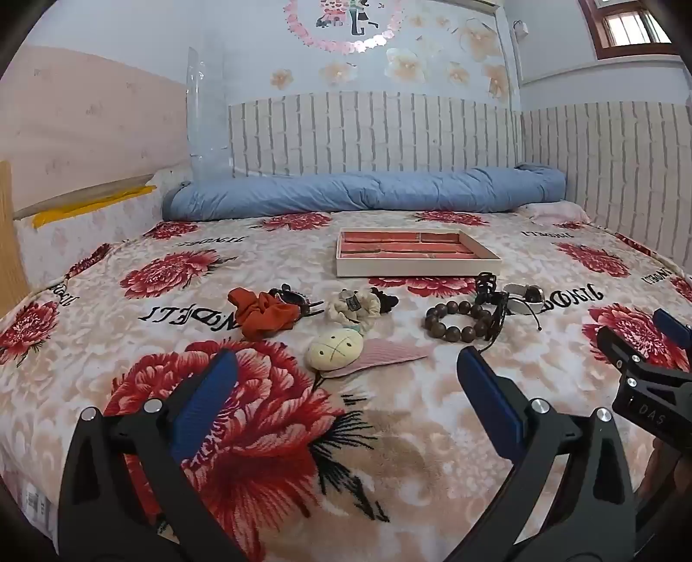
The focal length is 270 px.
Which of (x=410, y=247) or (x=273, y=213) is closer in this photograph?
(x=410, y=247)

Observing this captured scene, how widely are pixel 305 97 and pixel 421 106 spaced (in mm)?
664

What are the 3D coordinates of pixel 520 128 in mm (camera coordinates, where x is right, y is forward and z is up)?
(1162, 1292, 978)

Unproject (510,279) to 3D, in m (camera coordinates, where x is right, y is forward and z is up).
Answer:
(0.332, 0.467, -0.008)

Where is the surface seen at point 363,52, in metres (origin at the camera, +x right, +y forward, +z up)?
(0.100, 1.135, 1.273)

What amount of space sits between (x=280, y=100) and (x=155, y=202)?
0.869 m

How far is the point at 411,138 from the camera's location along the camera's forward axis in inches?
53.40

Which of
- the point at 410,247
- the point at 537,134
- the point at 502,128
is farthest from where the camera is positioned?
the point at 502,128

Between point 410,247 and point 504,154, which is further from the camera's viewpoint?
point 504,154

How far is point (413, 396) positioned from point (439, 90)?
1639 mm

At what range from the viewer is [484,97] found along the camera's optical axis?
4.027 feet

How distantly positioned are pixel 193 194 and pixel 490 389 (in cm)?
130.6

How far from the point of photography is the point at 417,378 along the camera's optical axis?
24.5cm

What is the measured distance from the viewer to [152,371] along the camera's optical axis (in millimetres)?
234

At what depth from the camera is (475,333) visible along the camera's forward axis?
0.294 meters

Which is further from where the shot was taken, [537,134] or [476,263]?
[537,134]

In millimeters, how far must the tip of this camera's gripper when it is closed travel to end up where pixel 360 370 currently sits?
147

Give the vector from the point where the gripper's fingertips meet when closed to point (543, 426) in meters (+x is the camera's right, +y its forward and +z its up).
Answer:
(0.057, -0.079, -0.009)

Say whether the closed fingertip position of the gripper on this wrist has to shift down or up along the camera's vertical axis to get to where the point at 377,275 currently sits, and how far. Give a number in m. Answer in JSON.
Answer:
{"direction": "up", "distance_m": 0.035}

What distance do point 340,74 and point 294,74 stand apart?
0.258 meters

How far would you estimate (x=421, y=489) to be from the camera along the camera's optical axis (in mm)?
134

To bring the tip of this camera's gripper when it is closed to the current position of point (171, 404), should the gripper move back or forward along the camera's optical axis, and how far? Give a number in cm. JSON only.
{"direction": "back", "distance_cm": 6.6}

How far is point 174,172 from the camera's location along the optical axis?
3.636 ft

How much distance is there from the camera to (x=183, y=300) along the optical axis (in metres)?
0.410

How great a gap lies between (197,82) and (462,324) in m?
1.780

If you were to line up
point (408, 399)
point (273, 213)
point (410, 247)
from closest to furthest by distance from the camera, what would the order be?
point (408, 399)
point (410, 247)
point (273, 213)

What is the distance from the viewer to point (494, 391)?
75 millimetres
